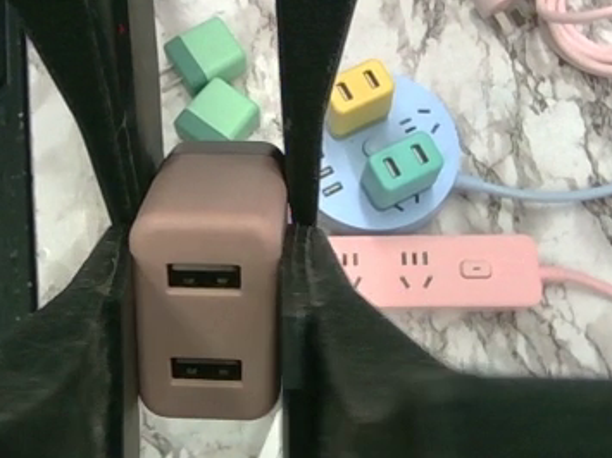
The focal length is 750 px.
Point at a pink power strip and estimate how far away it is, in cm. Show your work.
Pixel: (412, 271)
Edge pixels: (436, 236), (436, 307)
Size in the image = 307 - 236 = 71 px
Actual size: about 4.2 cm
Distance = focal length * actual size / size in the image = 750 * 4.2 / 71 = 44.4 cm
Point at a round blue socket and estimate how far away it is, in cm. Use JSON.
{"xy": [418, 111], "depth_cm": 48.7}
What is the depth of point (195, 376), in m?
0.132
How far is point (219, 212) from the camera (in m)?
0.126
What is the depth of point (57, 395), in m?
0.070
